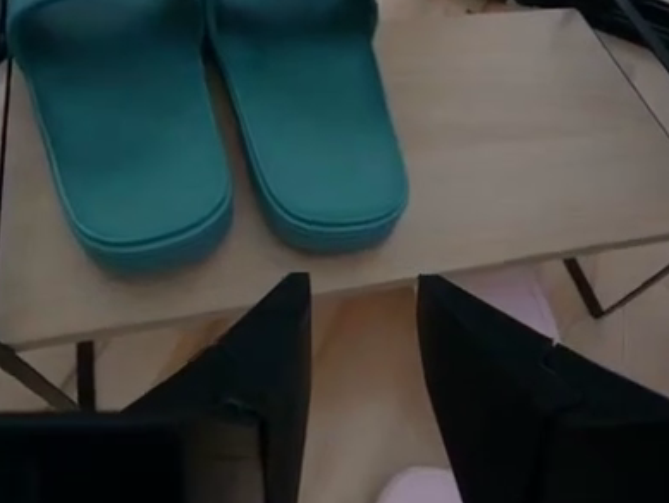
Which way and how far, horizontally and vertically, to line the fingers up with the teal slide located at <102, 19>, in cm?
Answer: left: 12.6, then up: 4.9
How far is the teal slide located at <102, 19> beyond where the jaws currently end, along the gripper axis, in cm? Number only.
Answer: 22.0
